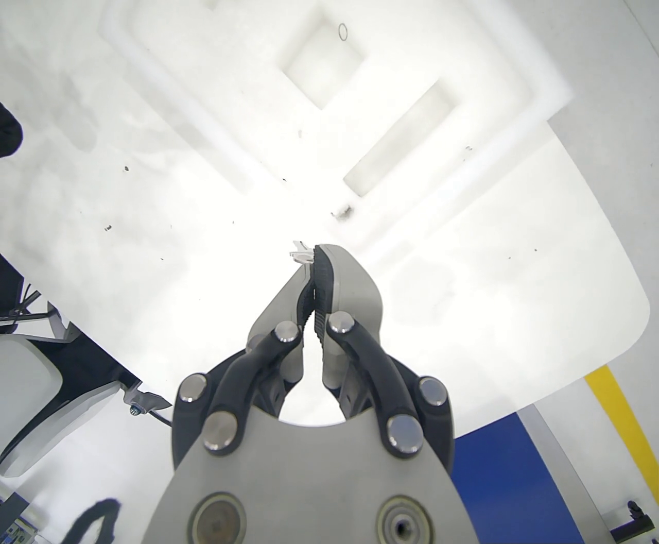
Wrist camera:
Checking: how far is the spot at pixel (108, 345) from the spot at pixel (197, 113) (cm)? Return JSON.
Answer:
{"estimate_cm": 39.3}
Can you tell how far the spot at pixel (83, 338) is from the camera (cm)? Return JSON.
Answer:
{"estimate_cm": 71.4}
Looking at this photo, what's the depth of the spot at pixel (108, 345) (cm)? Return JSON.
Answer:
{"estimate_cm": 37.8}
